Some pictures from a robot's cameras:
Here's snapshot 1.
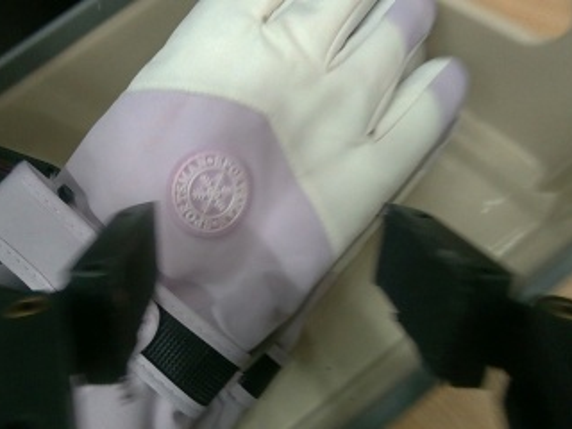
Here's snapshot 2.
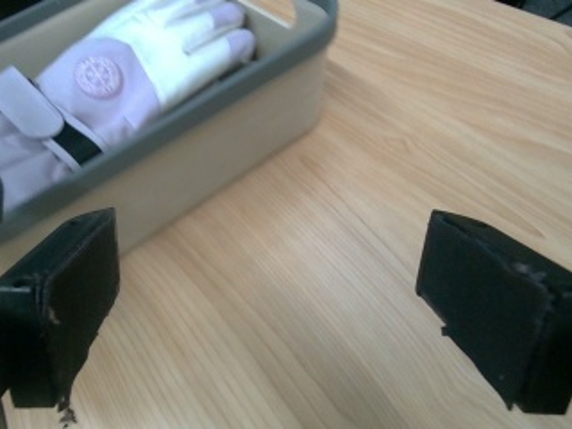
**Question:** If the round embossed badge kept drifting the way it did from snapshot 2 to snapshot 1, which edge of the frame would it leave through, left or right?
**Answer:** Right.

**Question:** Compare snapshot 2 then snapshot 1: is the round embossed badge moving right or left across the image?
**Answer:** Right.

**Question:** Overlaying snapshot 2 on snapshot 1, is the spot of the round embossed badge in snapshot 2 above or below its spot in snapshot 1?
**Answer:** Above.

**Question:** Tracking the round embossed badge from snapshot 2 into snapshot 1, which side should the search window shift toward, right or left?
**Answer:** Right.

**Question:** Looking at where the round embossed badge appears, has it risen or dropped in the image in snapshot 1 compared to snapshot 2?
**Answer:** Dropped.

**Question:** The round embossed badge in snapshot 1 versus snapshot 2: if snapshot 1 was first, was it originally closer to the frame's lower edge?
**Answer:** Yes.

